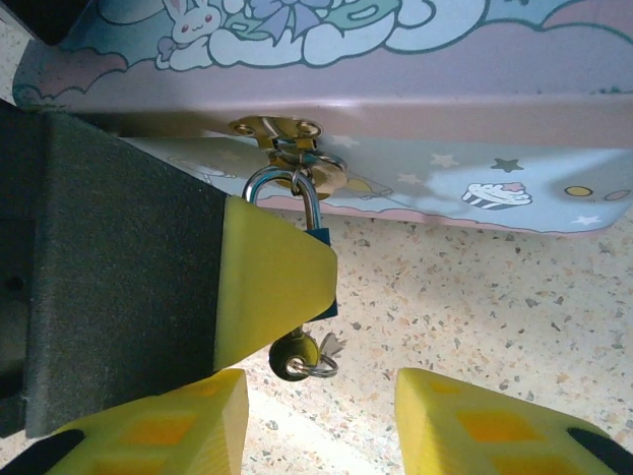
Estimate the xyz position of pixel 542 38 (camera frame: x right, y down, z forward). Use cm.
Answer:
(3.8, -3.4, 6.7)

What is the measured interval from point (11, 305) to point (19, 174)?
0.023 metres

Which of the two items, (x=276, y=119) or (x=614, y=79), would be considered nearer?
(x=614, y=79)

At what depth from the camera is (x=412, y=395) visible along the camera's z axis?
0.078 m

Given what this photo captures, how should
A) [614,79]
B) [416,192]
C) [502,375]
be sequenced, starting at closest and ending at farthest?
[614,79], [416,192], [502,375]

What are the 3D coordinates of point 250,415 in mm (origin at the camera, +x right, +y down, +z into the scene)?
(-31, 85, 188)

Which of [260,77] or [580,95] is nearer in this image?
[580,95]

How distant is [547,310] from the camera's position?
0.154m

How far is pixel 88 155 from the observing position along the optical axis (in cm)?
6.8

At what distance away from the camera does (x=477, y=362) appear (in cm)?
16.0

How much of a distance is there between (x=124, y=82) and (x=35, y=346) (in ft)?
0.207

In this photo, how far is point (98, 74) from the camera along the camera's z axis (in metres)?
0.100

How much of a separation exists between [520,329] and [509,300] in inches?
0.46

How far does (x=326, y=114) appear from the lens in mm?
83

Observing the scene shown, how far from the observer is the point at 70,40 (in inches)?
4.18

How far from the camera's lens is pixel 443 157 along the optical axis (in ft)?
0.318

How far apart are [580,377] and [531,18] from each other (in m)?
0.136

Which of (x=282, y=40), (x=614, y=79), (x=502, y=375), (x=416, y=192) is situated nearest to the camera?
(x=614, y=79)

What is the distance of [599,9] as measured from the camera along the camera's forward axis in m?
0.065

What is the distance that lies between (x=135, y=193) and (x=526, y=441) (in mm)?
76

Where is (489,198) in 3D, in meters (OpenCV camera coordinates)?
(0.051, -0.011, 0.118)

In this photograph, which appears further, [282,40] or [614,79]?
[282,40]

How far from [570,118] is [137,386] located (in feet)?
0.298
